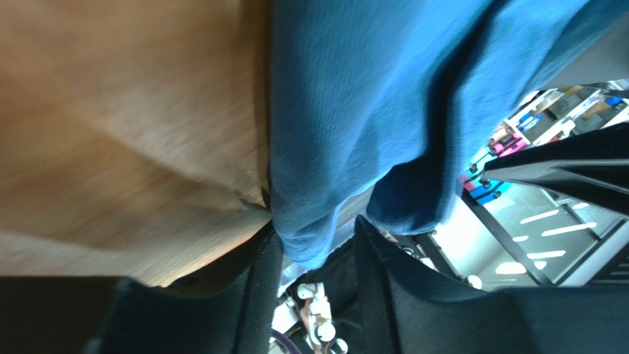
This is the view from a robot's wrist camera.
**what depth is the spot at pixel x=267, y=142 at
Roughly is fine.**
0.08 m.

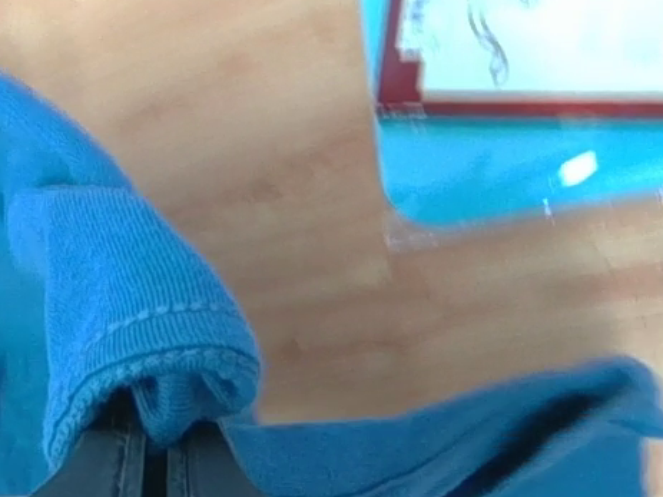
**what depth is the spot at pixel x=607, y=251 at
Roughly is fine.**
0.52 m.

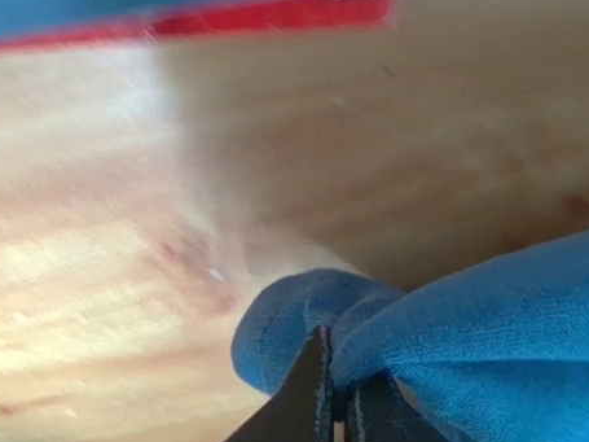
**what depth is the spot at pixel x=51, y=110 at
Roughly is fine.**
0.18 m.

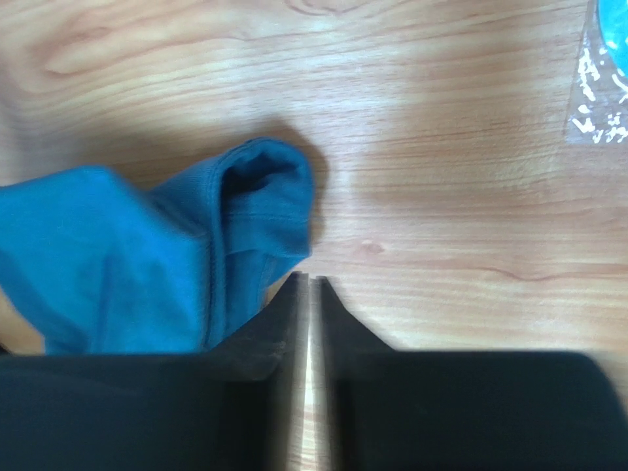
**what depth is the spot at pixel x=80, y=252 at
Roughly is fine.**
0.20 m.

